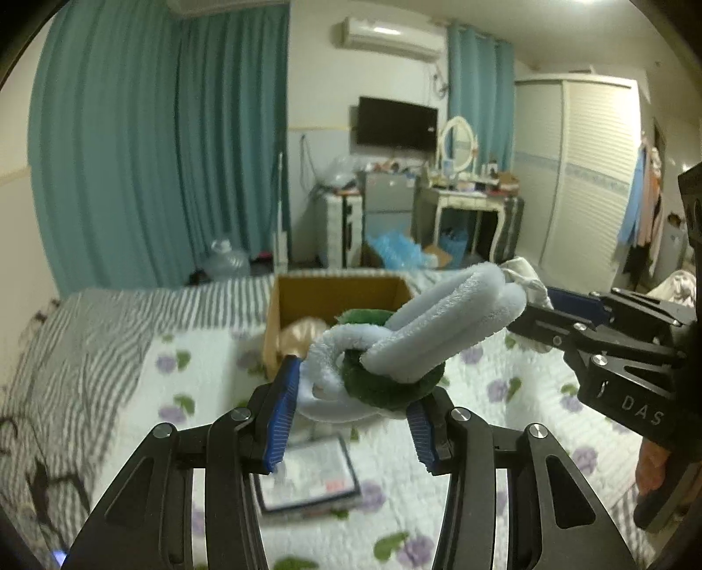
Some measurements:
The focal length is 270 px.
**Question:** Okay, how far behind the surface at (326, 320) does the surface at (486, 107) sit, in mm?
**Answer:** around 1373 mm

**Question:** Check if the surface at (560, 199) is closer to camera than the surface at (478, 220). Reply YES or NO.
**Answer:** YES

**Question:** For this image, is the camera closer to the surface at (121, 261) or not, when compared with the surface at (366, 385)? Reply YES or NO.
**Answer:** NO

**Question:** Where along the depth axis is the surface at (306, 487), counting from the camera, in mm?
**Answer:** around 227 mm

